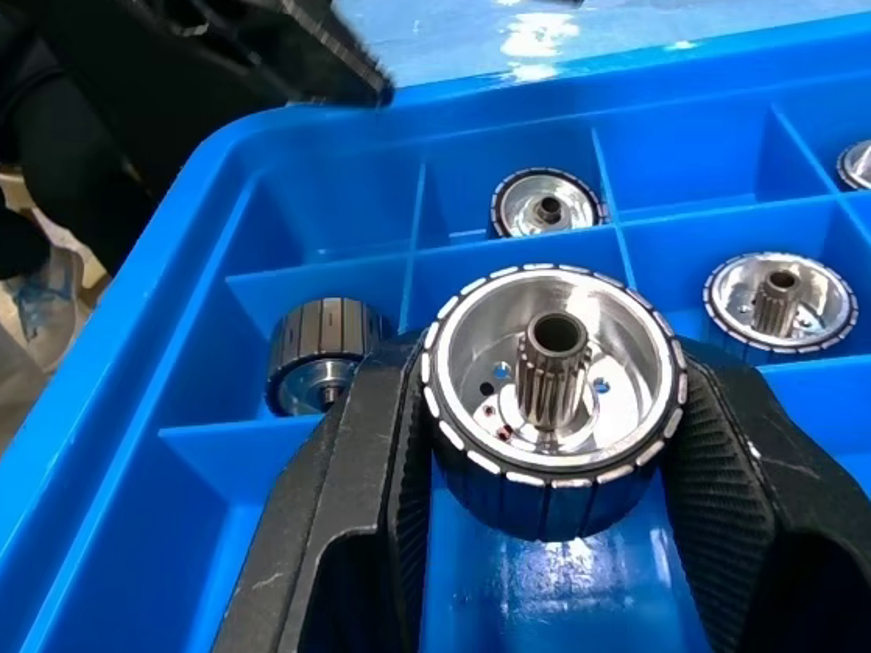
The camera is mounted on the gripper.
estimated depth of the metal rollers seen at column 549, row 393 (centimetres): 7.6
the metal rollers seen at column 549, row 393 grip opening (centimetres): 3.2
